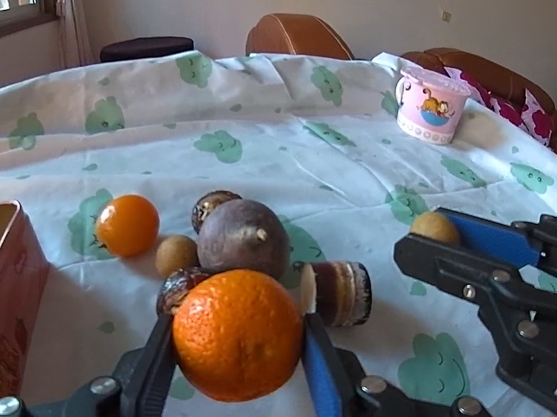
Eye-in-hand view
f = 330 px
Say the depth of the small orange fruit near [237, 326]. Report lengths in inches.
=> 3.7 inches.
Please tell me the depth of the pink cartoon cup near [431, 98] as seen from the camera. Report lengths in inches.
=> 13.2 inches.
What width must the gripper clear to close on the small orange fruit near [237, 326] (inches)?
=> 1.6 inches.
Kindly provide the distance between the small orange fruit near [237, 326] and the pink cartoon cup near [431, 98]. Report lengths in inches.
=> 15.5 inches.
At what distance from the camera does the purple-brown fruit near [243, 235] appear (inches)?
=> 5.9 inches.
